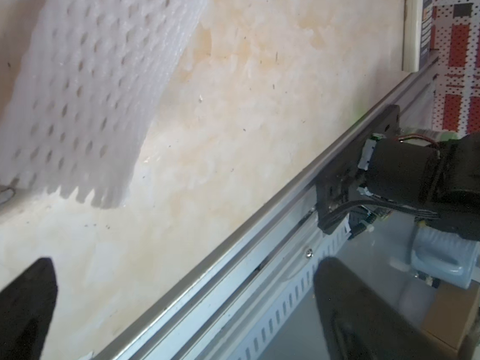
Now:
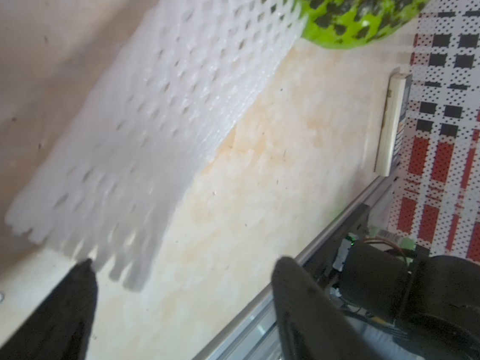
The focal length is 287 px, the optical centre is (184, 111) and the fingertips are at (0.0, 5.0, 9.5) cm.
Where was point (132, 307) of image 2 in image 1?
[138, 203]
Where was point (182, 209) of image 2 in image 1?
[166, 118]
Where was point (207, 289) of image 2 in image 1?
[214, 190]
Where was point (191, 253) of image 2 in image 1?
[188, 156]
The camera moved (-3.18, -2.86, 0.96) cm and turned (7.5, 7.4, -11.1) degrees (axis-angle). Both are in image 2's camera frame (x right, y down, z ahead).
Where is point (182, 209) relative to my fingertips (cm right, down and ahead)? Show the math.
Match in image 1: (166, 118)
Lens distortion: small, but non-square pixels can throw off triangulation
Estimated depth ≈ 15.3 cm
Right of the camera ≈ -0.1 cm
Down from the camera ≈ 4.9 cm
Offset = (right, down, depth) - fingertips = (-0.1, 4.9, 15.3) - (0.0, 5.0, 9.5) = (-0.1, -0.1, 5.8) cm
Between the fingers? no
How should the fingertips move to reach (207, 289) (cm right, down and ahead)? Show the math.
Match in image 1: (214, 190)
Lens distortion: small, but non-square pixels can throw off triangulation
Estimated depth ≈ 18.3 cm
Right of the camera ≈ 1.5 cm
Down from the camera ≈ 10.7 cm
Offset = (right, down, depth) - fingertips = (1.5, 10.7, 18.3) - (0.0, 5.0, 9.5) = (1.5, 5.7, 8.8) cm
Between the fingers? no
